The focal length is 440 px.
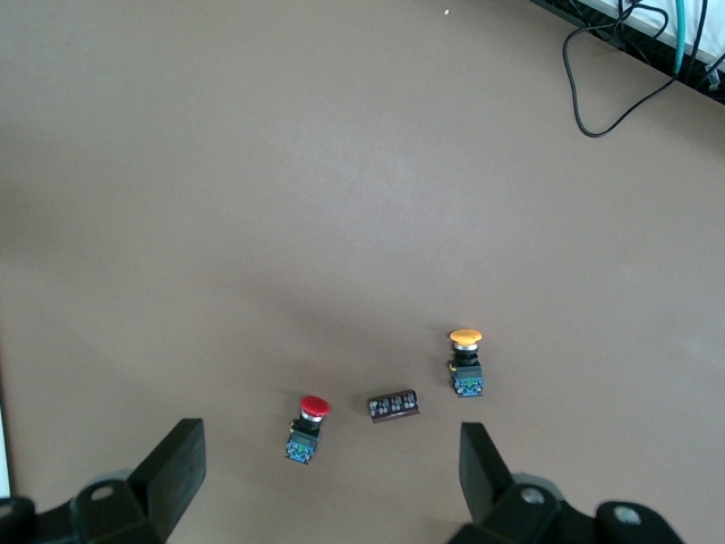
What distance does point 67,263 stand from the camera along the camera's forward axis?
0.570m

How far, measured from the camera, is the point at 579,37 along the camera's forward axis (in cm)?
53.6

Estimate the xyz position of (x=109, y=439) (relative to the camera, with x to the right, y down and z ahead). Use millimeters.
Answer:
(-347, 224, 588)

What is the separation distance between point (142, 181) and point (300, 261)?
0.748 ft

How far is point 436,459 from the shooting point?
0.582 metres

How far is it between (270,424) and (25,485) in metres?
0.349

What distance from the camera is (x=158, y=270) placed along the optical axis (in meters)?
0.569

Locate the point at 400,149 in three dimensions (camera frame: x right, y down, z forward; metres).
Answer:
(0.044, -0.157, 0.551)

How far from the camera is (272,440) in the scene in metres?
0.585

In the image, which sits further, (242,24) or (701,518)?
(701,518)

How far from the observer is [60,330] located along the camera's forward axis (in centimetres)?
57.8

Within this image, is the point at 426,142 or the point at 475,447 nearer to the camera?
the point at 475,447

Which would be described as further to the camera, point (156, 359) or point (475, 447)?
point (156, 359)

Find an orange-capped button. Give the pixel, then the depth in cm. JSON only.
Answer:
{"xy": [463, 364], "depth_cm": 54.5}

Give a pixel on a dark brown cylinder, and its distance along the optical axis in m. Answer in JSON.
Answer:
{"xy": [394, 404], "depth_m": 0.551}

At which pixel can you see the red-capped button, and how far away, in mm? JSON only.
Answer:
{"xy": [308, 427], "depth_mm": 554}

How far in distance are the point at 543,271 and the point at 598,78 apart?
0.248m

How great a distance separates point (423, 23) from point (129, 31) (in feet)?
1.205

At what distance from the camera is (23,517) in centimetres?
9.9

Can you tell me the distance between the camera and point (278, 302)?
0.570 meters
